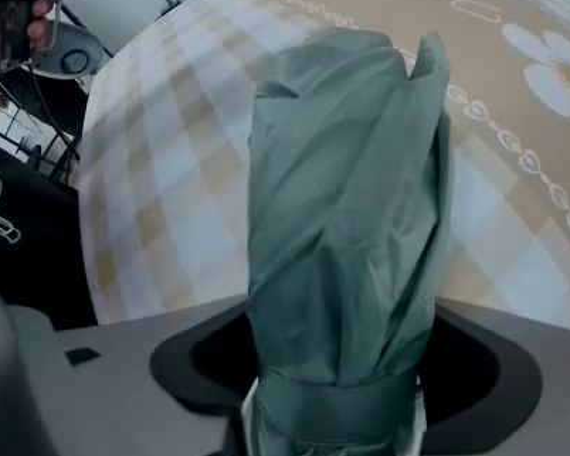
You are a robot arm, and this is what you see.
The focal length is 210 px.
Q: Can you tell how far the spot at pixel [270, 326] is from the camera in millimetres? Return JSON.
A: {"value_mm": 71}
Q: Please determine how far apart the spot at pixel [254, 20] and the spot at pixel [280, 191] are. Answer in millimetres. Return JSON.
A: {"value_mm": 263}
Q: Say the depth of the spot at pixel [280, 191]. Answer in millimetres. Return JSON.
A: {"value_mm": 68}
Q: How far away from the viewer does the spot at pixel [311, 149] sit in millimetres? Return JSON.
A: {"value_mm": 64}
